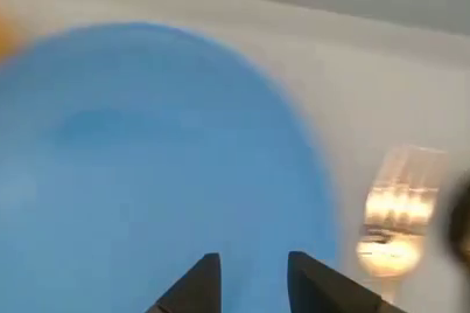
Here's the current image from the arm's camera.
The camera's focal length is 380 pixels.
I need the width of the fork.
(A) 0.6 in
(B) 1.2 in
(C) 0.1 in
(D) 0.3 in
(B) 1.2 in

the depth at the fork?
(A) 7.3 in
(B) 1.7 in
(C) 4.5 in
(D) 2.7 in
(A) 7.3 in

What's the real length of the fork, longest dimension?
(A) 0.3 in
(B) 2.7 in
(C) 1.3 in
(D) 0.6 in
(B) 2.7 in

